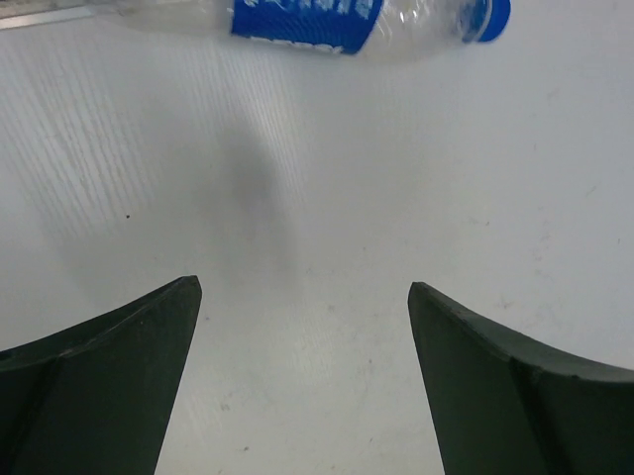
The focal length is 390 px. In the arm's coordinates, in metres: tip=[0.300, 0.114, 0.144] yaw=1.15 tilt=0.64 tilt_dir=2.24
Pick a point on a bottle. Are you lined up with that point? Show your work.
Bottle: pixel (370, 29)
Where the gripper would land if lowered straight down: (247, 208)
Offset right in the picture: about 0.062 m
Offset up in the picture: about 0.106 m
Picture right, in the arm's axes = (cos(yaw), sin(yaw)) = (cos(1.15), sin(1.15)) = (0.408, 0.913)
Picture up, in the arm's axes = (-sin(yaw), cos(yaw)) = (-0.913, 0.408)
Move = offset right * picture right + offset up * picture up = 0.062 * (0.408, 0.913) + 0.106 * (-0.913, 0.408) = (-0.071, 0.100) m
Goal = tip + move = (0.300, 0.114) + (-0.071, 0.100) = (0.229, 0.214) m
Distance to move = sqrt((-0.071)^2 + 0.100^2) = 0.123 m
Lined up (within 0.02 m)? 0.123 >= 0.02, so no
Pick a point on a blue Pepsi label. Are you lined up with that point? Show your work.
Blue Pepsi label: pixel (327, 25)
Where the gripper would land if lowered straight down: (247, 208)
Offset right in the picture: about 0.037 m
Offset up in the picture: about 0.105 m
Picture right, in the arm's axes = (cos(yaw), sin(yaw)) = (cos(1.15), sin(1.15)) = (0.408, 0.913)
Picture up, in the arm's axes = (-sin(yaw), cos(yaw)) = (-0.913, 0.408)
Move = offset right * picture right + offset up * picture up = 0.037 * (0.408, 0.913) + 0.105 * (-0.913, 0.408) = (-0.081, 0.077) m
Goal = tip + move = (0.300, 0.114) + (-0.081, 0.077) = (0.219, 0.191) m
Distance to move = sqrt((-0.081)^2 + 0.077^2) = 0.112 m
Lined up (within 0.02 m)? 0.112 >= 0.02, so no
